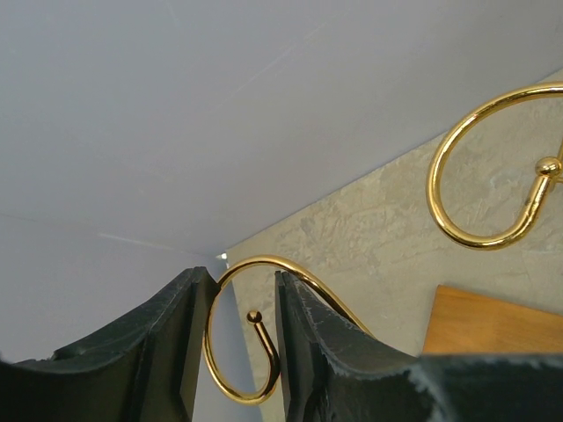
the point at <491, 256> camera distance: 0.404m
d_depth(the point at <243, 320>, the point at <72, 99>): 0.279m
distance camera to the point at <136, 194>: 0.419m
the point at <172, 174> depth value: 0.405m
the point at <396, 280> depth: 0.453m
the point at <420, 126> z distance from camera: 0.443m
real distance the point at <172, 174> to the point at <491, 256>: 0.346m
